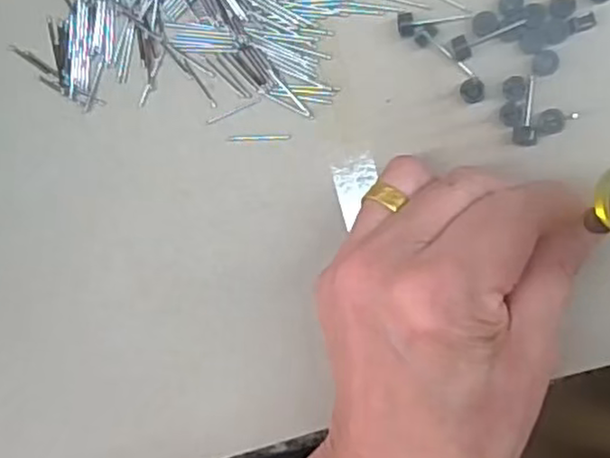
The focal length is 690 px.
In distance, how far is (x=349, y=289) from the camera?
0.21m

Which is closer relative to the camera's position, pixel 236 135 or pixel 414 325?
pixel 414 325

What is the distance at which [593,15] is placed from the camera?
0.24m

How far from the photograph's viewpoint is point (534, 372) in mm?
213

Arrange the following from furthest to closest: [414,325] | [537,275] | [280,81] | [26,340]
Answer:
[26,340], [280,81], [537,275], [414,325]

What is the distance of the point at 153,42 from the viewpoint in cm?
27.7

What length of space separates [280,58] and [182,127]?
1.92 inches

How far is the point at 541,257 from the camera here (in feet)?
0.74

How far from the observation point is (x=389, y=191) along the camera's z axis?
9.14 inches

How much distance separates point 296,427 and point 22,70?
183mm

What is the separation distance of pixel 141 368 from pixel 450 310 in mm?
147

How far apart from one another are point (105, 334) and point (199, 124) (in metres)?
0.09

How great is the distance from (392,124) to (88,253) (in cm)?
13.4

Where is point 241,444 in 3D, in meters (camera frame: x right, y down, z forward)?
(-0.024, 0.083, 0.280)

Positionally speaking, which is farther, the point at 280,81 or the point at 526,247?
the point at 280,81

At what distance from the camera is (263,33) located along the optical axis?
0.27 metres

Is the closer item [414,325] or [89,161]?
[414,325]

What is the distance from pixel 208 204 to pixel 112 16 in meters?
0.09

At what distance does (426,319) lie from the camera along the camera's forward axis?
193 mm

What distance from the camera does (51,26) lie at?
285 mm

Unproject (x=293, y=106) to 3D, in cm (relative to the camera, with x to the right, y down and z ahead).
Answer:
(-0.4, -4.8, 26.8)

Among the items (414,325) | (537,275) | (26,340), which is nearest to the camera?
(414,325)

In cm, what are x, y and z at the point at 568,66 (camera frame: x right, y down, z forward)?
(9.7, -6.0, 24.7)
